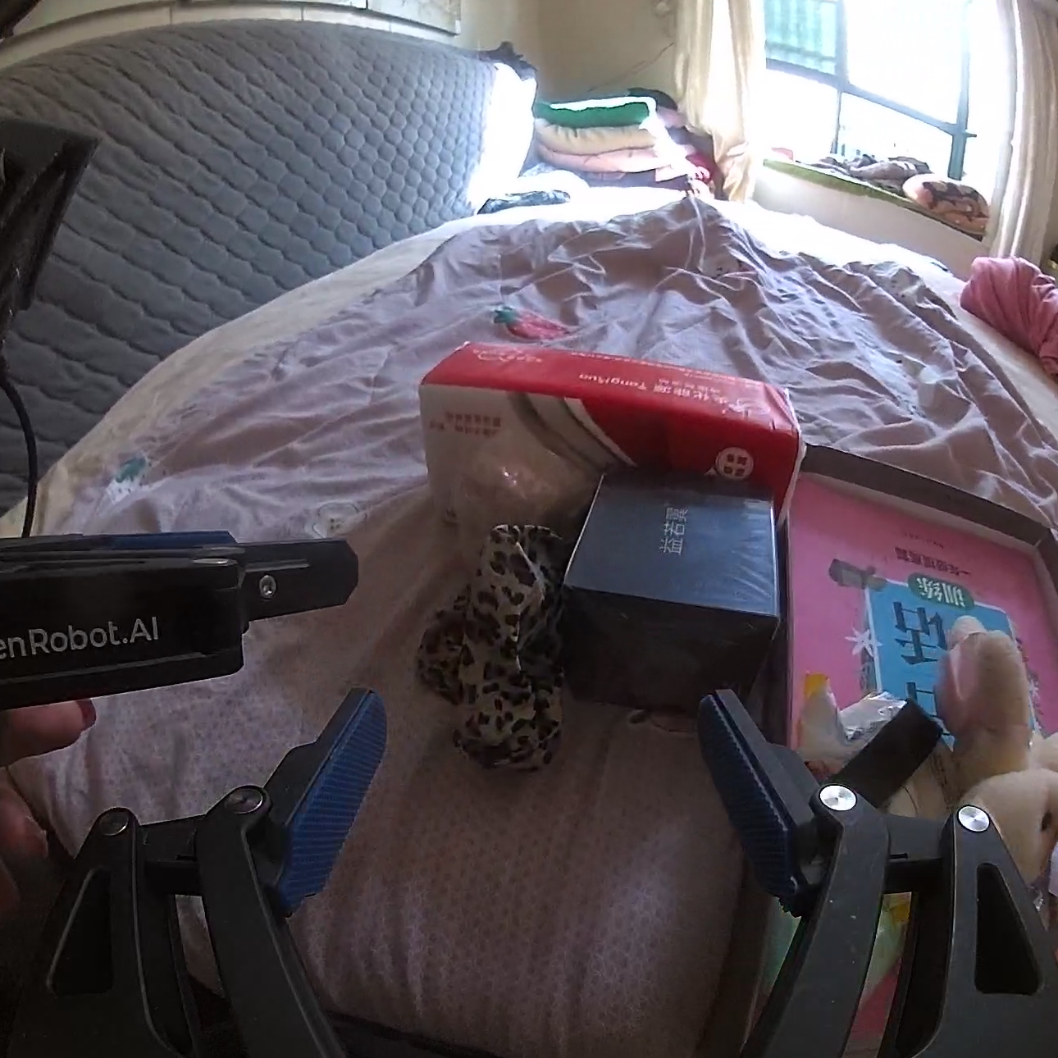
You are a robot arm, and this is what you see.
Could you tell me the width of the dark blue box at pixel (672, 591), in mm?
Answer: 72 mm or so.
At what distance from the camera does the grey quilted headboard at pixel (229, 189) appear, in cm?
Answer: 45.3 cm.
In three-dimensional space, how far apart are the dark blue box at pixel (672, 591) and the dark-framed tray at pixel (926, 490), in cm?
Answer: The distance is about 22.2 cm.
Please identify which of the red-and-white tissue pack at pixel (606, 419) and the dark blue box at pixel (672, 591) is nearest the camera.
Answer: The dark blue box sits closer.
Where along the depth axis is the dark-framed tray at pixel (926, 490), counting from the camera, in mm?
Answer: 249 mm or so.
